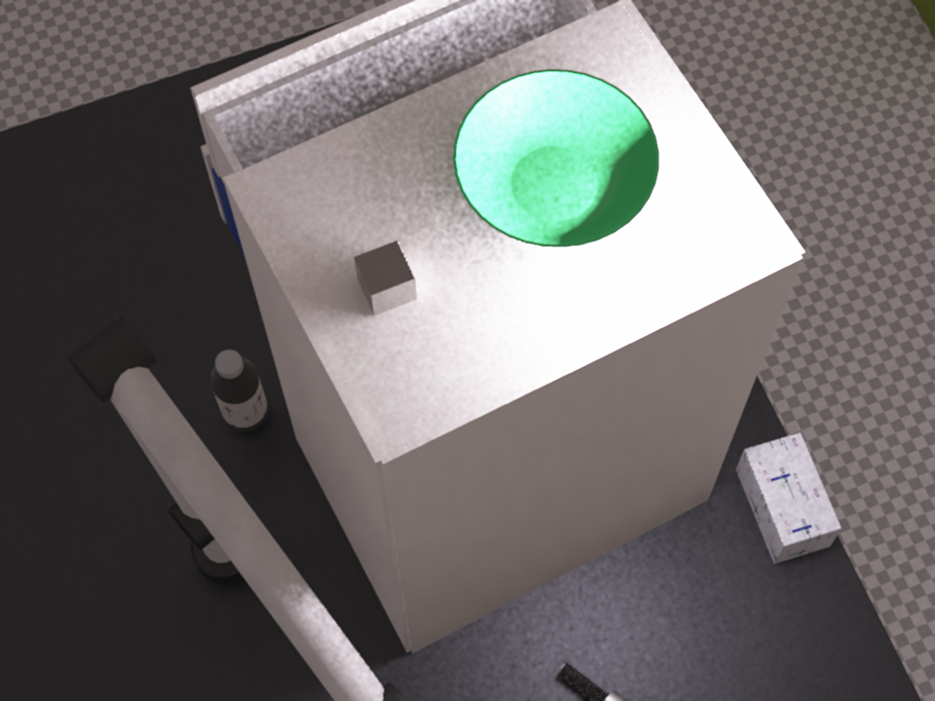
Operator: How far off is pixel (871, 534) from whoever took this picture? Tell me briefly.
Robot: Seen from the camera, pixel (871, 534) lies at a depth of 9.5 ft.
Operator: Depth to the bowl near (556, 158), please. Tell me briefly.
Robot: The range from the camera to the bowl near (556, 158) is 4.6 ft.
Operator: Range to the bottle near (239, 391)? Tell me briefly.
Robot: The bottle near (239, 391) has a depth from the camera of 6.2 ft.
